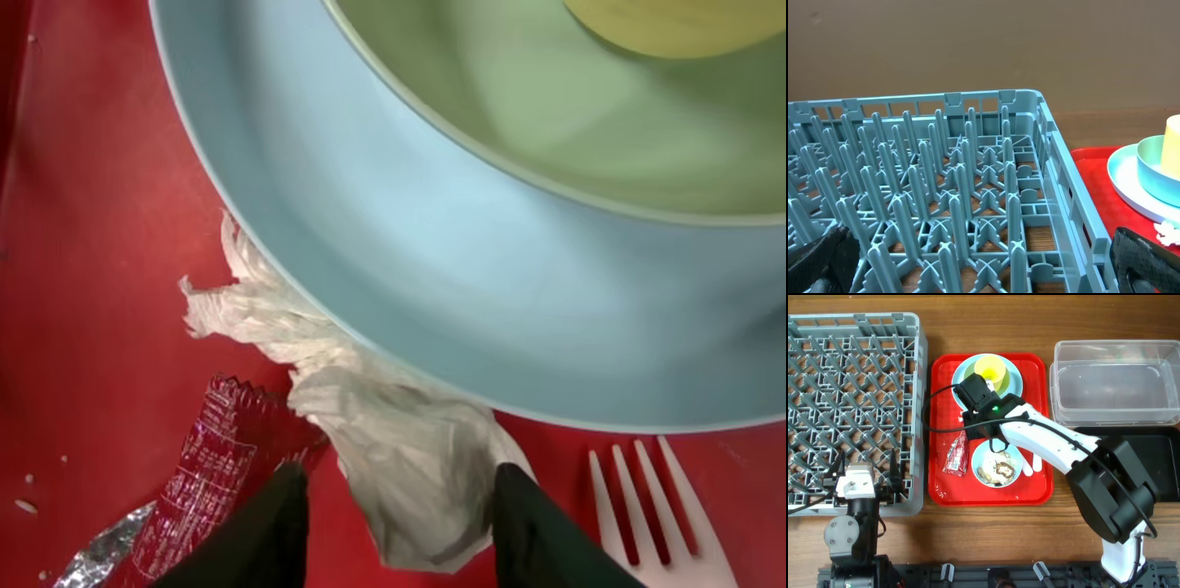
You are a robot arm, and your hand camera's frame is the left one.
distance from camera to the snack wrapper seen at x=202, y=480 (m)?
About 0.110 m from the camera.
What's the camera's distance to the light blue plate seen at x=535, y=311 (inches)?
About 4.5 in from the camera.
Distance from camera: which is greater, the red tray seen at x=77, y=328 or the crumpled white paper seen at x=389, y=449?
That would be the red tray.
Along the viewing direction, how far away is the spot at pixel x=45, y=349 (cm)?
Depth: 13.3 cm.
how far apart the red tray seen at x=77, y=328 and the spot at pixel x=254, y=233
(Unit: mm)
My estimate is 63 mm.
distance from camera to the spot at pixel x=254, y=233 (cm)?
10.2 cm from the camera.
